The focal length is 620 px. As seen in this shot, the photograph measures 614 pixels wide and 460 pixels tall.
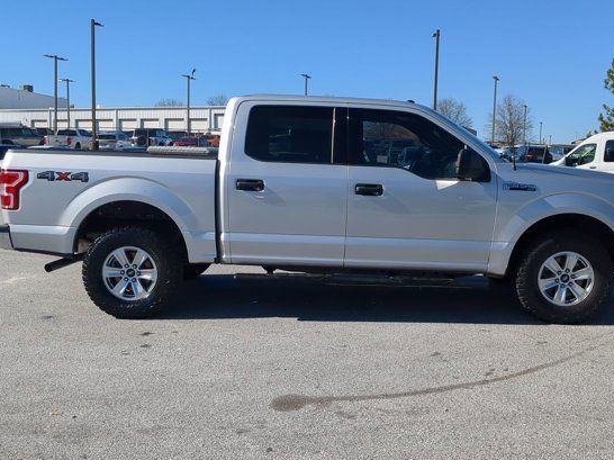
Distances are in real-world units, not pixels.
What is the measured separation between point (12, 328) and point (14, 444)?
240 centimetres

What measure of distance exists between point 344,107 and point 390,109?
1.44 feet

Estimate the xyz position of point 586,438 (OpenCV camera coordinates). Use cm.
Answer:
(165, 122, 362)

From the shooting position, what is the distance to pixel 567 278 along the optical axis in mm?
5804

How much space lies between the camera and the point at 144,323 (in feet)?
19.3

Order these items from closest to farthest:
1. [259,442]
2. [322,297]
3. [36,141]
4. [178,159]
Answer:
[259,442], [178,159], [322,297], [36,141]

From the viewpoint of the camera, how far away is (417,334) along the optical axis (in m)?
5.56

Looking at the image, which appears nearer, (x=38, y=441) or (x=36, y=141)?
(x=38, y=441)

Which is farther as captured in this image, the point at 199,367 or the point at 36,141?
the point at 36,141

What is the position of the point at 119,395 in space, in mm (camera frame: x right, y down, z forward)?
(-1264, 1116, 4222)

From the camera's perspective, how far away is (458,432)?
12.1 feet

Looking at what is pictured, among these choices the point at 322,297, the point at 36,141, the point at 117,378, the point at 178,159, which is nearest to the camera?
the point at 117,378

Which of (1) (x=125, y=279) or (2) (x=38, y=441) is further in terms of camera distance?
(1) (x=125, y=279)

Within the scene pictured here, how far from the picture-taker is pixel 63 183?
5884 millimetres

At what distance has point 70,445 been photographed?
11.6 feet

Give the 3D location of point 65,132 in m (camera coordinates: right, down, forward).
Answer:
(-19.38, -7.87, 50.15)

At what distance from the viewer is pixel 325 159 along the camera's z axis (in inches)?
228

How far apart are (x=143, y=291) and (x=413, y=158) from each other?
2863 millimetres

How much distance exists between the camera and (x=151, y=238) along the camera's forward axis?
19.3 ft

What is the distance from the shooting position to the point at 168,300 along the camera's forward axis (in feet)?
19.7

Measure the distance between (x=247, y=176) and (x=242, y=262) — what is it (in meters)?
0.84

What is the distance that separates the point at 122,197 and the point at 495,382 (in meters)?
3.65

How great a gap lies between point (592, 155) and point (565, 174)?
15.5m
